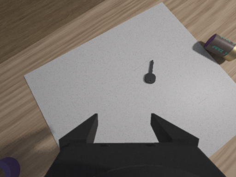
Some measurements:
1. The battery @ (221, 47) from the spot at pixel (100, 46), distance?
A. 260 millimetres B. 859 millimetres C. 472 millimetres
A.
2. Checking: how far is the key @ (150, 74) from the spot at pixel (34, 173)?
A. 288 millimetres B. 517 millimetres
A.
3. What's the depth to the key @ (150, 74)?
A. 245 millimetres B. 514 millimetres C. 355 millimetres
A.
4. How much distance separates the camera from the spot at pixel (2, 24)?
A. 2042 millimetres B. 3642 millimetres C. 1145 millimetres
C.
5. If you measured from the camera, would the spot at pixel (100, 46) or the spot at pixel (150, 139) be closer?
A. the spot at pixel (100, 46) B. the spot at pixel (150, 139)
B.
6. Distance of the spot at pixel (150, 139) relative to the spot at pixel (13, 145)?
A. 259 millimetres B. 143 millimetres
A.
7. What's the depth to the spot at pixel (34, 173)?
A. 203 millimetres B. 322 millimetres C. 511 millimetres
A.
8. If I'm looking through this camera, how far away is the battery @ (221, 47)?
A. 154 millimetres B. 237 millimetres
B.
